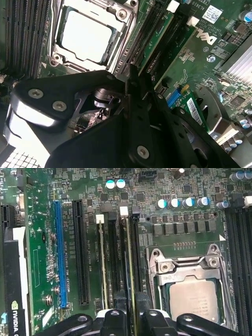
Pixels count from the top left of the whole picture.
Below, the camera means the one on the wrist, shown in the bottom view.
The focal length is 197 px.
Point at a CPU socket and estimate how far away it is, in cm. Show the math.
Pixel: (190, 293)
Endpoints: (149, 292), (228, 285)
Apparent size = √((228 − 149)² + (292 − 285)²) = 79 px
Real size ≈ 7.5 cm
Depth = focal length × real size / apparent size = 197 × 7.5 / 79 = 18.7 cm
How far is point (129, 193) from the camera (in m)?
0.183
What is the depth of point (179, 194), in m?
0.186
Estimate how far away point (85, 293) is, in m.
0.169
